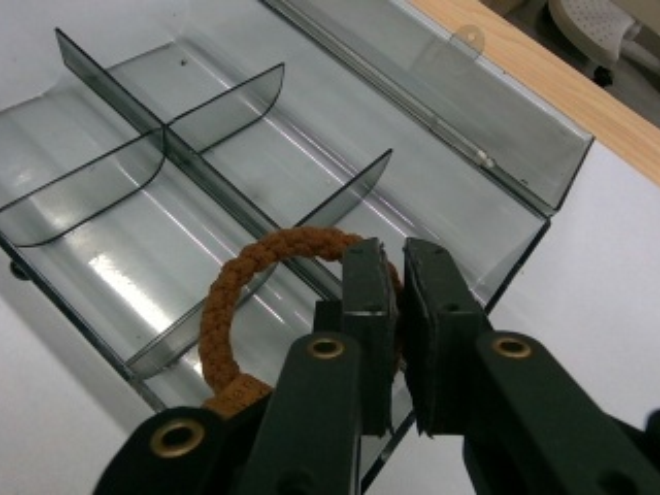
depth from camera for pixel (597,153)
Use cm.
24.1 cm.
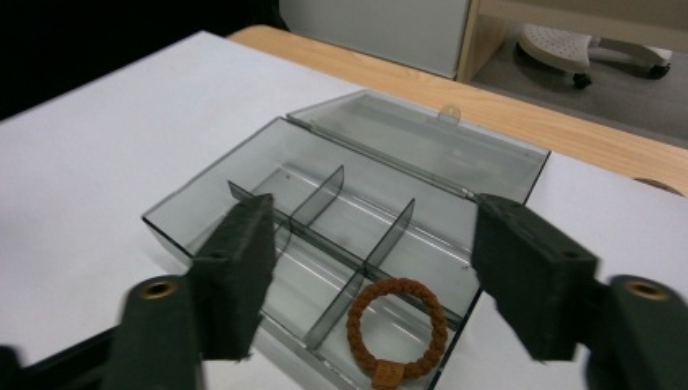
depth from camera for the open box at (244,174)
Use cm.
26.3 cm.
